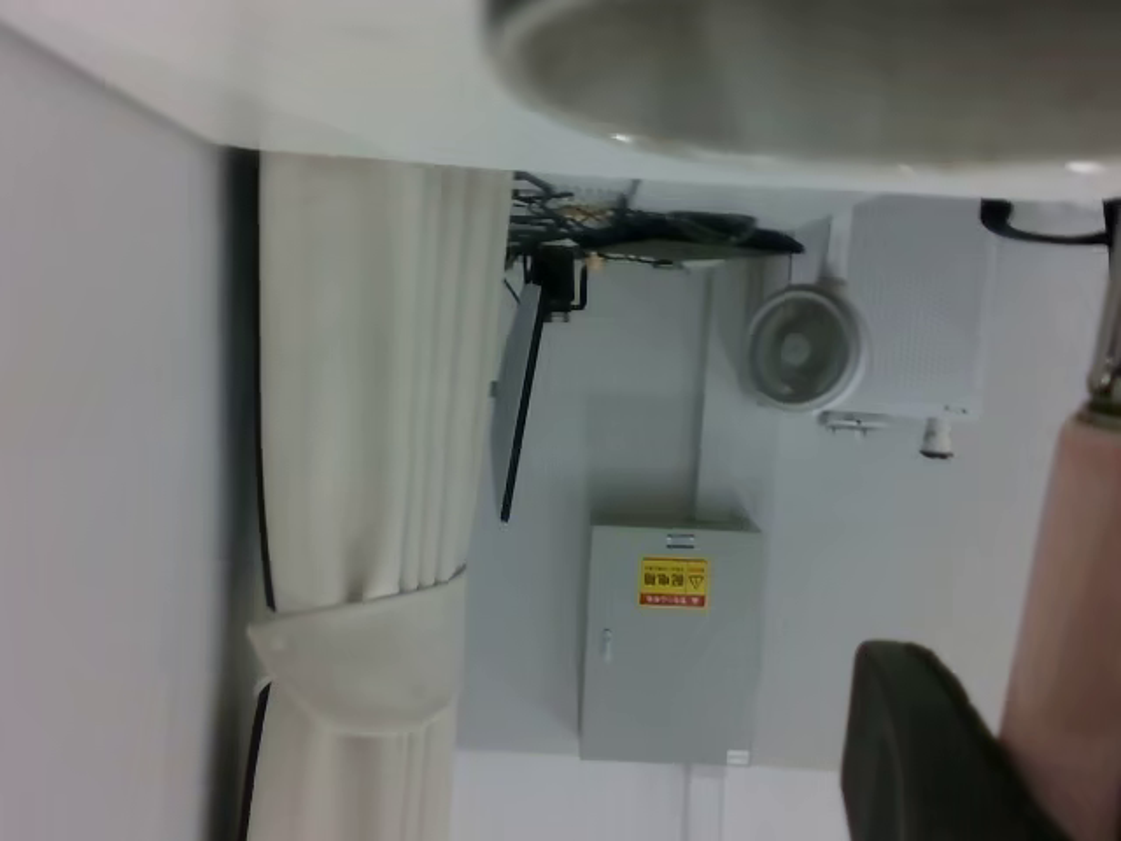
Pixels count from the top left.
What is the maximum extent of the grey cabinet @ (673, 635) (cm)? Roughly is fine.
I make the grey cabinet @ (673, 635) about 87 centimeters.

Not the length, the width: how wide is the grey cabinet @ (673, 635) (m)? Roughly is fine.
Around 0.58 meters across.

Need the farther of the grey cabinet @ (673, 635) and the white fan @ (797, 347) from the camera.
That would be the grey cabinet.

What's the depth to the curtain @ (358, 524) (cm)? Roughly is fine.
It's roughly 82 centimeters from the lens.

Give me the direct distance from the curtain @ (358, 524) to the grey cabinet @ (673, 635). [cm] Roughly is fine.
My estimate is 286 centimeters.

